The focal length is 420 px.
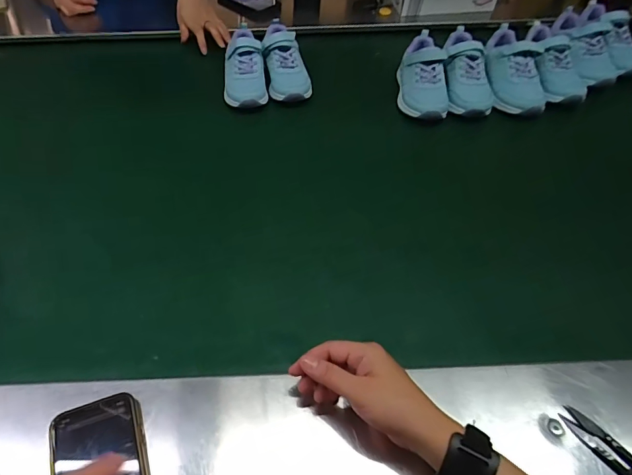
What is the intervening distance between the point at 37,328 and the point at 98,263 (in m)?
0.108

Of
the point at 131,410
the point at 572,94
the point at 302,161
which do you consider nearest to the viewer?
the point at 131,410

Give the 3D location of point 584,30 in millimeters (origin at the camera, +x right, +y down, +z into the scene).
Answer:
(502, -390, 837)

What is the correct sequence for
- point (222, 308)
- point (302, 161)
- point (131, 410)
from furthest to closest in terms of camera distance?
point (302, 161), point (222, 308), point (131, 410)

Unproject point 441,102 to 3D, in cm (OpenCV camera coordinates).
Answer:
(21.1, -23.1, 73.5)

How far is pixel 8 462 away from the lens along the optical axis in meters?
0.357

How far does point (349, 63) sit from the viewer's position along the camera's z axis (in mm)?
910

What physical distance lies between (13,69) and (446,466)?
3.050ft

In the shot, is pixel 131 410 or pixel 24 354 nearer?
pixel 131 410

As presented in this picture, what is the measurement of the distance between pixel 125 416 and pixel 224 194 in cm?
35.2

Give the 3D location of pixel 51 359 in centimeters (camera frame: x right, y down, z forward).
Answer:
(-31.1, 14.3, 46.0)

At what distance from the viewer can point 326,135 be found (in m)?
0.707

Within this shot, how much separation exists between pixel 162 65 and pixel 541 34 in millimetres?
754

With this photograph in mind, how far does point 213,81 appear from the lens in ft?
2.715

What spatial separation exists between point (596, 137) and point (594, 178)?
0.349ft

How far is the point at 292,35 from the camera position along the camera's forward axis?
76.7cm

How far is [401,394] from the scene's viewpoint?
368 millimetres

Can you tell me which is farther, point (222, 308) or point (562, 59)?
point (562, 59)

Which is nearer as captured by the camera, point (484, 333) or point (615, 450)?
point (615, 450)

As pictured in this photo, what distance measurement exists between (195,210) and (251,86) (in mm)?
268

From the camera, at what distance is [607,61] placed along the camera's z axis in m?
0.808

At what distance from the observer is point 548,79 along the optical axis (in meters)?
0.772

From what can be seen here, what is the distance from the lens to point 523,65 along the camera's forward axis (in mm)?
761
